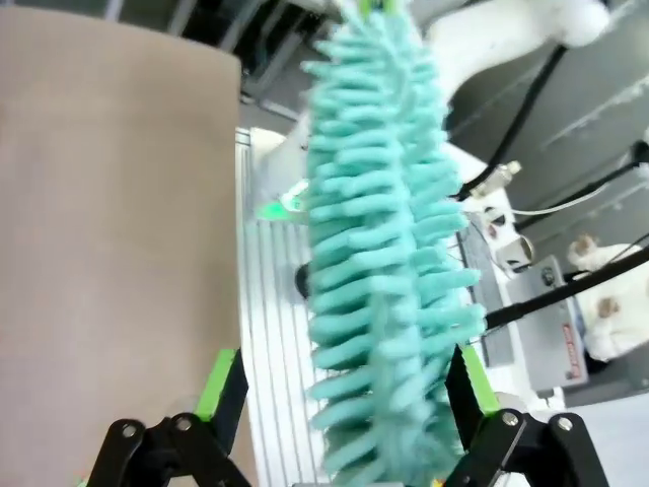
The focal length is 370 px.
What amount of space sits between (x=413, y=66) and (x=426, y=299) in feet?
0.420

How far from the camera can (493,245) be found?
104.8cm

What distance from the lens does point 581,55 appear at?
1834 millimetres

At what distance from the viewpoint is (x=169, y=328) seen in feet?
1.362

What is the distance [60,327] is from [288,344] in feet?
1.336

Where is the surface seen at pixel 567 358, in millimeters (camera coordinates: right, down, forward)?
(619, 280, 765)

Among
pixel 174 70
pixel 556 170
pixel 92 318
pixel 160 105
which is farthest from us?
pixel 556 170

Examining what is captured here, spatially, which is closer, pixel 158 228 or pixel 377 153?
pixel 377 153

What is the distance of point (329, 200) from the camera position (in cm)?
16.5

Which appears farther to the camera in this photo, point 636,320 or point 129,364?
point 636,320

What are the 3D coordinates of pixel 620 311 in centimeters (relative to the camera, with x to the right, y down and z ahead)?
(126.2, 26.9, 118.9)

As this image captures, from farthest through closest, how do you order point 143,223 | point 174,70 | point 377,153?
point 174,70
point 143,223
point 377,153

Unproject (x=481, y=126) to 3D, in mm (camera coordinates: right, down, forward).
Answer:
(1257, -983, 2655)

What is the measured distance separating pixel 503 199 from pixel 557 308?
551 mm

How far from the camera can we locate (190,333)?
427mm

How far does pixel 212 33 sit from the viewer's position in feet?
5.193

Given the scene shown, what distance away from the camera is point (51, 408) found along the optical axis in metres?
0.290

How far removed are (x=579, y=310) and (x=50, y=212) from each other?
5.901 feet

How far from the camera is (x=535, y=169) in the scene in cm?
226.4

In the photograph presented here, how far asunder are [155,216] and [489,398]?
46.5 cm

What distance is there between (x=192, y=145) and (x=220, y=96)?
141 mm

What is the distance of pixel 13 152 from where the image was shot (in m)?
0.356

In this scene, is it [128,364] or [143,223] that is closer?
[128,364]
